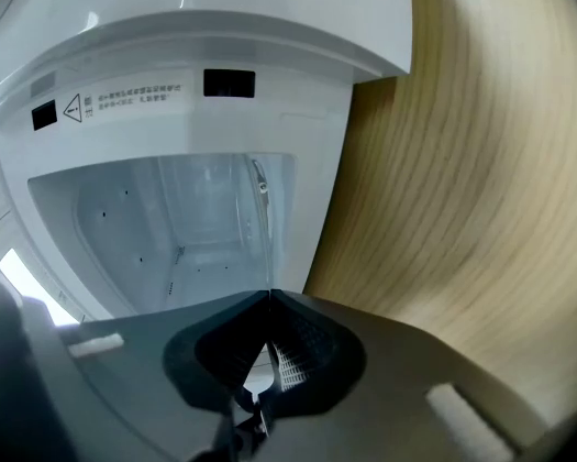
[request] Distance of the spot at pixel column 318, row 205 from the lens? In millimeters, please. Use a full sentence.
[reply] The camera is separated from the spot at pixel column 318, row 205 by 101 mm.
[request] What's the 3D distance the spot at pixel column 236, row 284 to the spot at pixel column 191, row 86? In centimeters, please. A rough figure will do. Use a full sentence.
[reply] The straight-line distance between the spot at pixel column 236, row 284 and the spot at pixel column 191, row 86 is 36 cm.
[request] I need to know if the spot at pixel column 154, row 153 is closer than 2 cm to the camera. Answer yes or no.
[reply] no
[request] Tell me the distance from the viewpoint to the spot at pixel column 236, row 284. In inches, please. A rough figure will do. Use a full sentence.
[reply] Seen from the camera, the spot at pixel column 236, row 284 lies at a depth of 14 in.
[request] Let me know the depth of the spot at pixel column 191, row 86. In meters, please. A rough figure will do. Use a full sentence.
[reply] Seen from the camera, the spot at pixel column 191, row 86 lies at a depth of 0.04 m.
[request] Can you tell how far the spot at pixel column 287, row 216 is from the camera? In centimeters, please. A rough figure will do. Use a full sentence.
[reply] The spot at pixel column 287, row 216 is at a depth of 10 cm.
